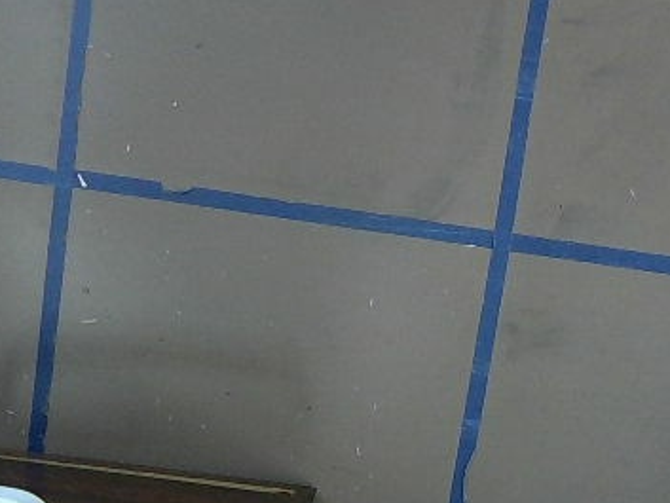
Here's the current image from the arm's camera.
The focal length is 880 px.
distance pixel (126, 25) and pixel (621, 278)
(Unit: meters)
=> Roughly 0.302 meters
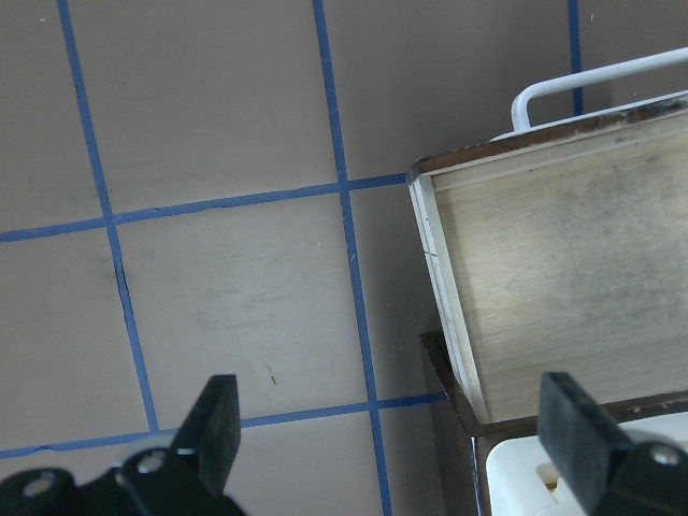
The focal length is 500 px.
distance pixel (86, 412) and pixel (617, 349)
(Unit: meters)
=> Roughly 0.527 meters
